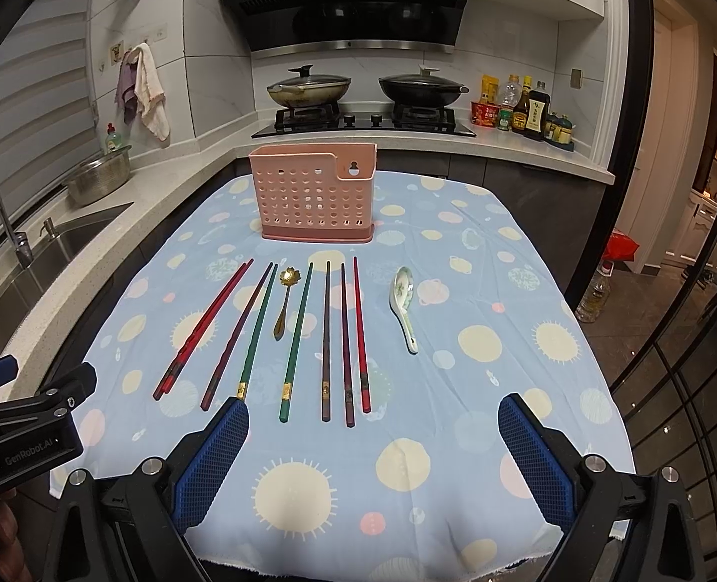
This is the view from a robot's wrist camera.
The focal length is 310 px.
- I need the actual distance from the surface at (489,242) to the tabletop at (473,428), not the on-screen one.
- 34.0 centimeters
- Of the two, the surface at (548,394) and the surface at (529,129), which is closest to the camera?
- The surface at (548,394)
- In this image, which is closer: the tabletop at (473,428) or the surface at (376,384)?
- The tabletop at (473,428)
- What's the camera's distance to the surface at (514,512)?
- 18.0 centimeters
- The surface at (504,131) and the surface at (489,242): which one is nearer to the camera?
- The surface at (489,242)
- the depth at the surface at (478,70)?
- 109.5 centimeters
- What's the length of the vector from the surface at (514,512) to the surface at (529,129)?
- 133.2 centimeters
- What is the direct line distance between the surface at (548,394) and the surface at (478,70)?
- 145.2 centimeters
